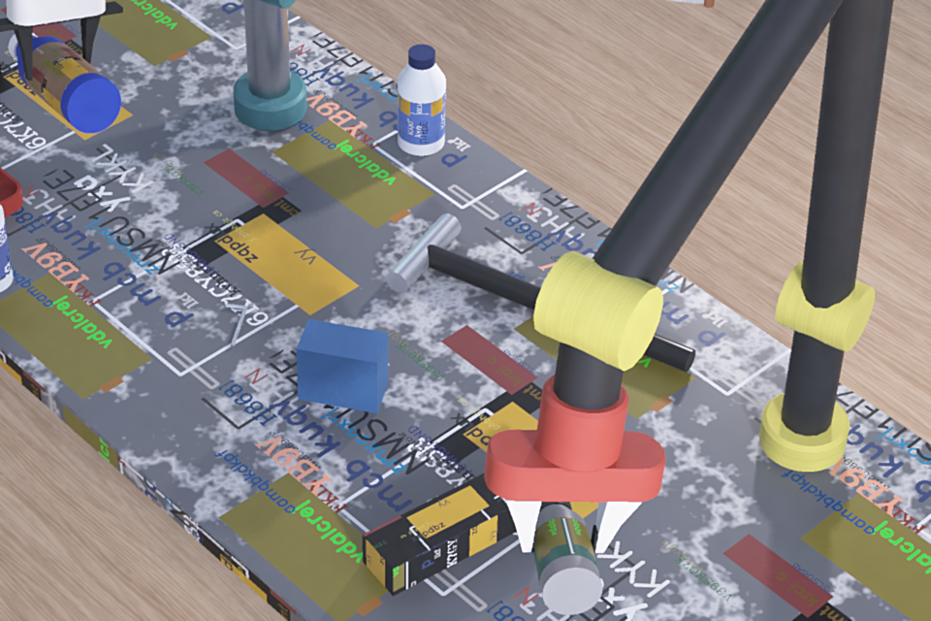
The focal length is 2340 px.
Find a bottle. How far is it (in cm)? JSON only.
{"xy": [421, 103], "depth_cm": 256.8}
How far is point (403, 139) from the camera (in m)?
2.612
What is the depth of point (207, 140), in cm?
263.1
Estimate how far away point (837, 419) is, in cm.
227.6
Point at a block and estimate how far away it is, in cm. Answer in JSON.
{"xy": [342, 366], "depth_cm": 228.6}
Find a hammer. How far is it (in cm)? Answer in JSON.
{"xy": [497, 282], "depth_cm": 243.2}
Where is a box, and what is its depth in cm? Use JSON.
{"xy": [436, 535], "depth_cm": 215.1}
